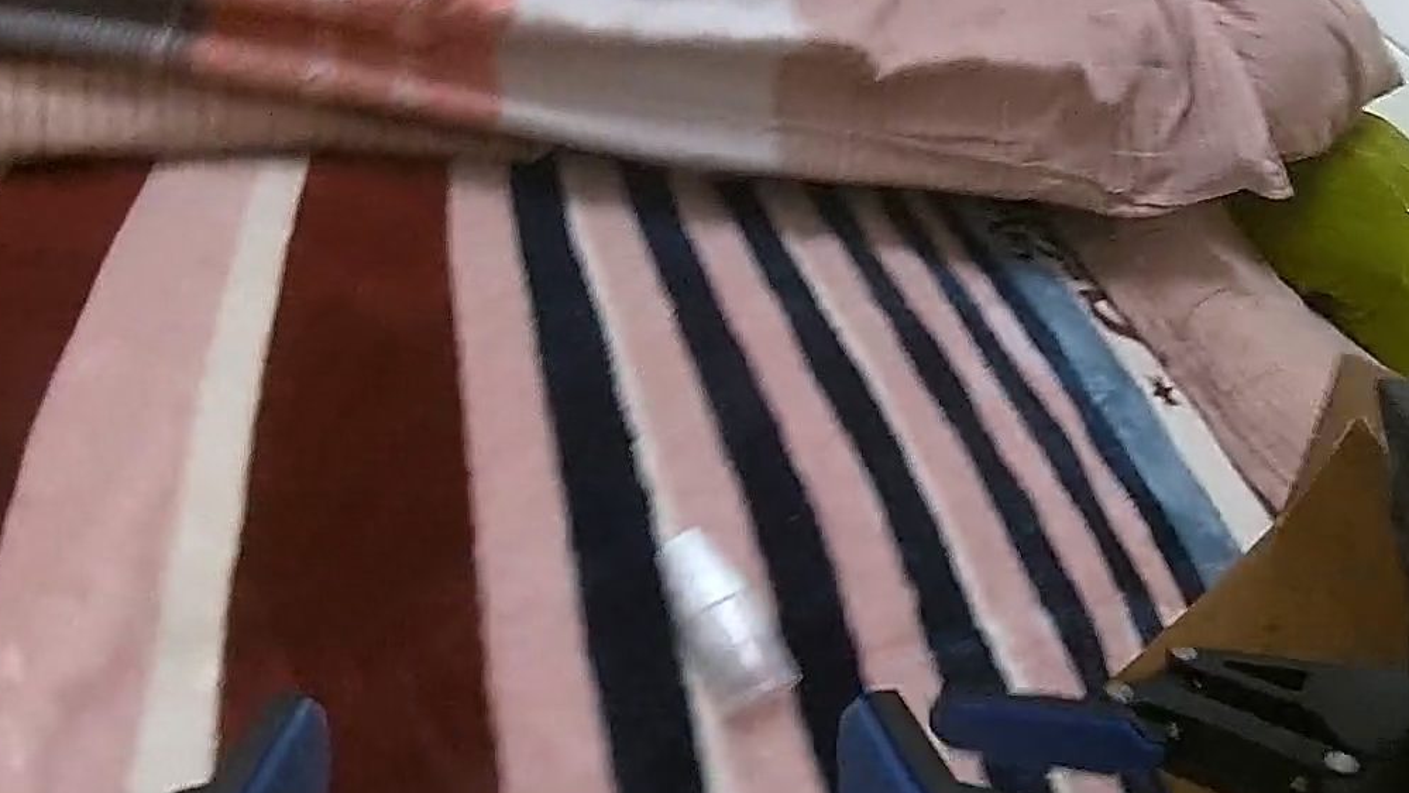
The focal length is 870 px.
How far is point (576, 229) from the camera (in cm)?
41.8
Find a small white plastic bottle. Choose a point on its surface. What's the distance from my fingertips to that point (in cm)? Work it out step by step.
Where the fingertips would meet: at (583, 699), depth ≈ 13.1 cm
Small white plastic bottle: at (727, 624), depth ≈ 25.5 cm
Ahead = object depth - fingertip depth = 25.5 - 13.1 = 12.4 cm
Right of the fingertips ≈ 4.3 cm
Down from the fingertips ≈ 1.0 cm
Distance = √(ahead² + right² + down²) = √(12.4² + 4.3² + 1.0²) = 13.2 cm
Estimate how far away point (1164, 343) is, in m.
0.534
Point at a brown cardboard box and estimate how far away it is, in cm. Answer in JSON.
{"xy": [1295, 593], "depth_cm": 22.4}
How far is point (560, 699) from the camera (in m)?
0.237
